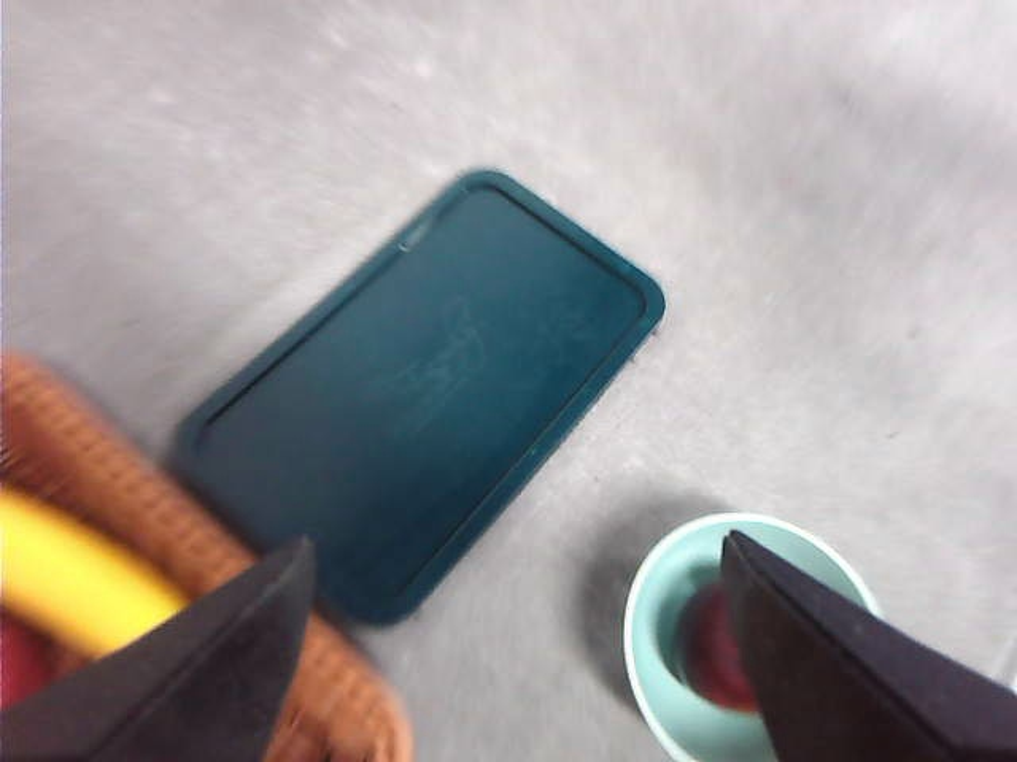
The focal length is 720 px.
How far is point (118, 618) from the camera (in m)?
0.31
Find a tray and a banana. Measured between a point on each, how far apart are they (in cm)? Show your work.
Tray: at (431, 383), depth ≈ 41.7 cm
Banana: at (72, 580), depth ≈ 31.5 cm
Difference in the image plane ≈ 16.7 cm
Depth difference = 41.7 − 31.5 = 10.2 cm
Distance = √(difference in the image plane² + depth difference²) = √(16.7² + 10.2²) = 19.6 cm
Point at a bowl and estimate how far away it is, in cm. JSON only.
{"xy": [668, 596], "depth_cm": 37.5}
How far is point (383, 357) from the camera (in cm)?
42.2
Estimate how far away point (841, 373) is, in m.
0.44
